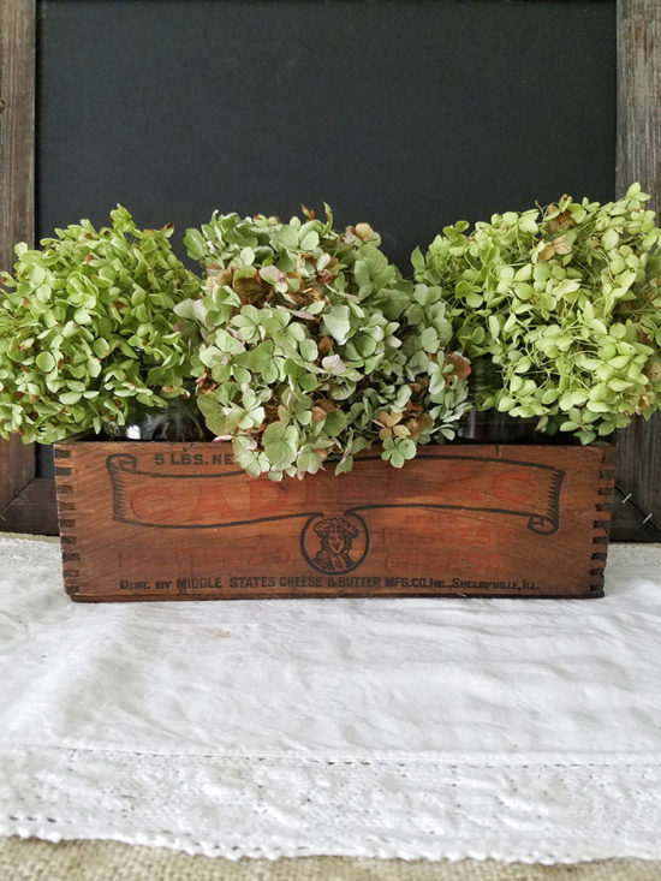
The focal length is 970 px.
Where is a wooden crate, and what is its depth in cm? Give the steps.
Position in the image: (329, 522)
Endpoints: (60, 527), (608, 522)
Apparent size = √((608 - 60)² + (527 - 522)²) = 548 px
Real size ≈ 30.5 cm
Distance = focal length · real size / apparent size = 970 · 30.5 / 548 = 54.0 cm
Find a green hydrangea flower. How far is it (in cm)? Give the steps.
Position in the image: (315, 346)
Endpoints: (185, 240), (442, 438)
Apparent size = √((442 - 185)² + (438 - 240)²) = 324 px
Real size ≈ 16.4 cm
Distance = focal length · real size / apparent size = 970 · 16.4 / 324 = 49.1 cm
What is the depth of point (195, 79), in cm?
67.6
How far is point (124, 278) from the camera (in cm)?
51.3
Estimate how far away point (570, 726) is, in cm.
42.1
